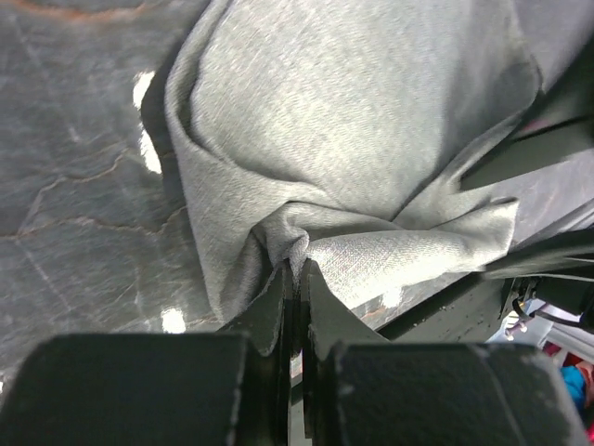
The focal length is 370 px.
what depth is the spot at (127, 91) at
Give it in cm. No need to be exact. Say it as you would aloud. eleven centimetres
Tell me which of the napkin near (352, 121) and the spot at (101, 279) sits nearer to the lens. the spot at (101, 279)
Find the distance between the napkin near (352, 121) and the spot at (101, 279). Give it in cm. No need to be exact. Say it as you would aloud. twelve centimetres
